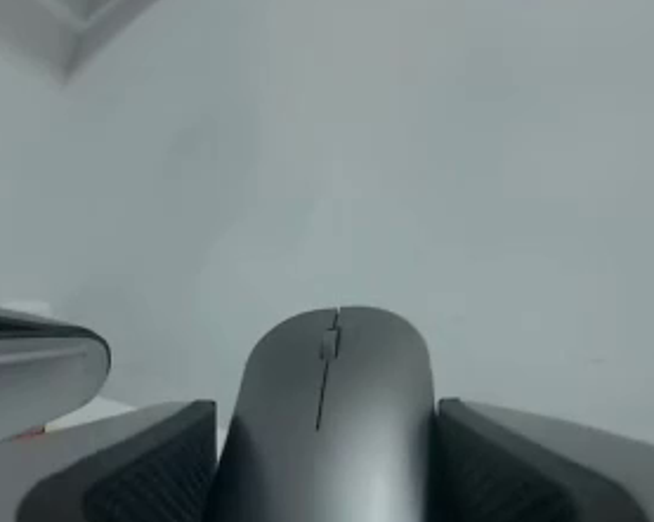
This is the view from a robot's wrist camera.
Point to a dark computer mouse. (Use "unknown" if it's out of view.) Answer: (319, 438)
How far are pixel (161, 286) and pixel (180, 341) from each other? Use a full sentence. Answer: The direct distance between pixel (161, 286) and pixel (180, 341) works out to 12.4 cm.
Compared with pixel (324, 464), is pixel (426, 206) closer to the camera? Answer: no
